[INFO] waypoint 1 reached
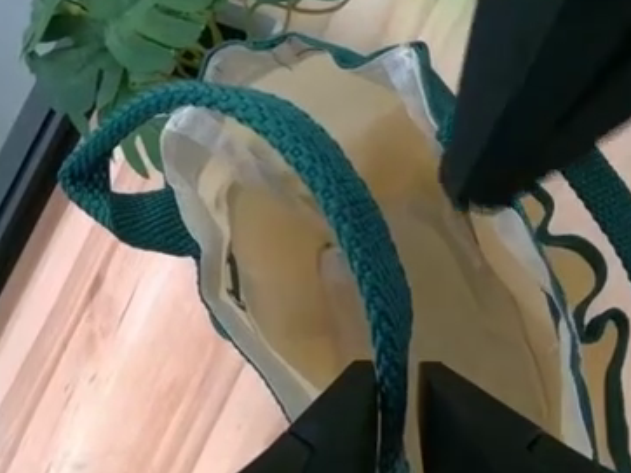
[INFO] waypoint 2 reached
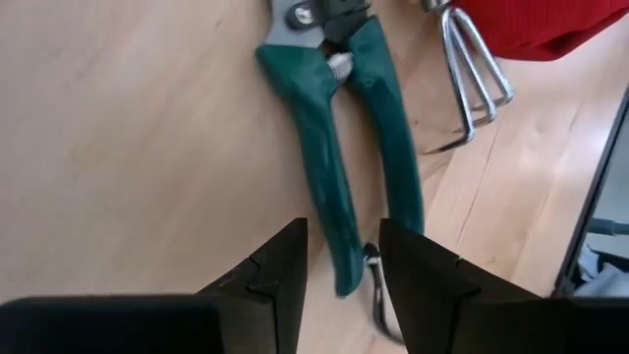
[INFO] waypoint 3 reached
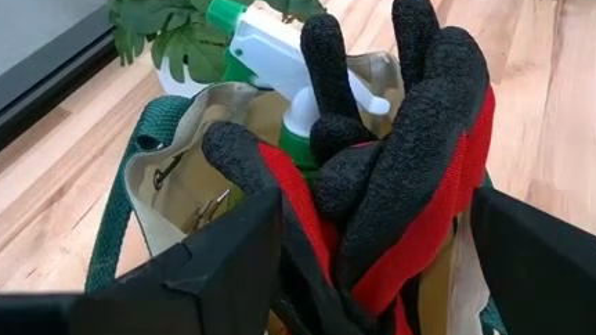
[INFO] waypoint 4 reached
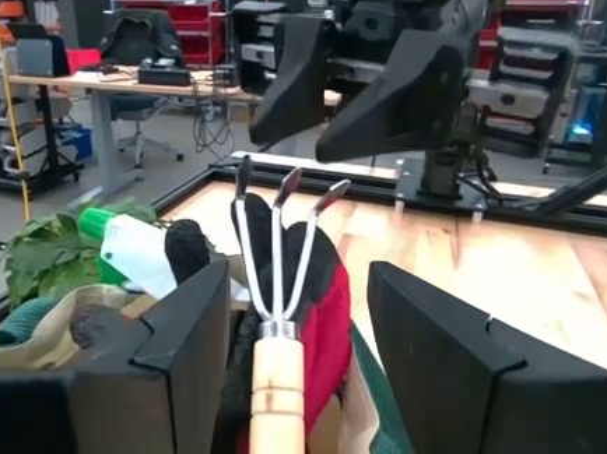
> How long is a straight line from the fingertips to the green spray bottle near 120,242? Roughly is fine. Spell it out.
thirteen centimetres
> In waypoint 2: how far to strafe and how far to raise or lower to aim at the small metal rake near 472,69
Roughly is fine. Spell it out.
six centimetres to the right, five centimetres up
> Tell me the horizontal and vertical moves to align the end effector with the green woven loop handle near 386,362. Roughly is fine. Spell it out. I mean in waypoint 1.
zero centimetres to the left, one centimetre up
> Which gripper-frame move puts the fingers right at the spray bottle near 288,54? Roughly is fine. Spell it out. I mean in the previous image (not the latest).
three centimetres to the left, two centimetres up, eleven centimetres forward
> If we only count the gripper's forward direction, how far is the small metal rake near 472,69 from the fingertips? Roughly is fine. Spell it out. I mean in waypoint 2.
six centimetres
